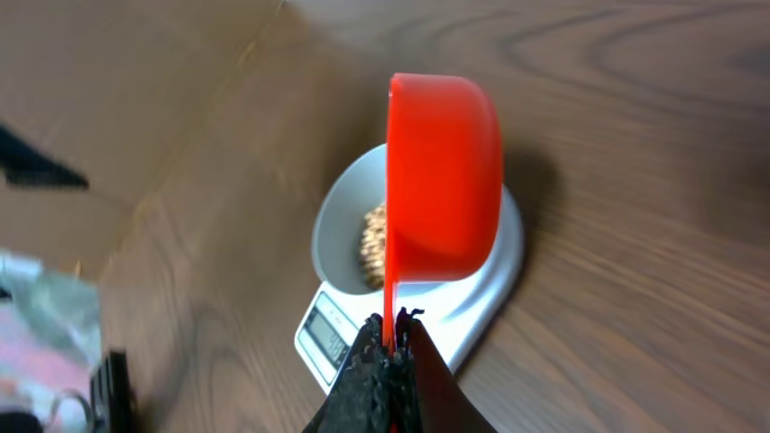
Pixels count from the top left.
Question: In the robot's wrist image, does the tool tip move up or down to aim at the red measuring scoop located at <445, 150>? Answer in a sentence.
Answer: Go up.

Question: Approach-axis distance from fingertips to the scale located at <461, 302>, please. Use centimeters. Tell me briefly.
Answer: About 14.0 cm.

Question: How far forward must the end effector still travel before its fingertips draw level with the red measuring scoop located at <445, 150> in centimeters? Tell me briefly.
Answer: Approx. 2.5 cm.

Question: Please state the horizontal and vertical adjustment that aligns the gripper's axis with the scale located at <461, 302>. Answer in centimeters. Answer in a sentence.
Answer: Shift 5.2 cm right and 9.0 cm down.

